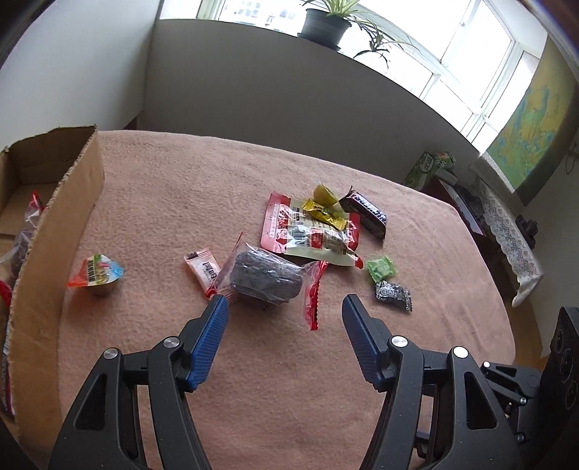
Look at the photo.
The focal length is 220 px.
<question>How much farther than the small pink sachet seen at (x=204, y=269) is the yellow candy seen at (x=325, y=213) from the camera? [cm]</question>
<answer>Roughly 7.0 cm.</answer>
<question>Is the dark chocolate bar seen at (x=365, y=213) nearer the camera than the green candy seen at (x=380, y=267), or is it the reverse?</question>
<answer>The closer one is the green candy.</answer>
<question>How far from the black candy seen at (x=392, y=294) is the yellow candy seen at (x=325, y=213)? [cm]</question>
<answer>~10.6 cm</answer>
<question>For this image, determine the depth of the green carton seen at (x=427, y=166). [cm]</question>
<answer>I'd say 78.1 cm.</answer>
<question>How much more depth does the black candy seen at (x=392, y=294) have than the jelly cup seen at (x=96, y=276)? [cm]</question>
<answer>The black candy seen at (x=392, y=294) is 8.9 cm farther back.</answer>
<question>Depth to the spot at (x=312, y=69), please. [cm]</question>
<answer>Its depth is about 51.7 cm.</answer>
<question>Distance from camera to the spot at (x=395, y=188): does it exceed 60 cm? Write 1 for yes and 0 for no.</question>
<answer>0</answer>
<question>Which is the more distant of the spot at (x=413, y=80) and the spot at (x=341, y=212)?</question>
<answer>the spot at (x=413, y=80)</answer>
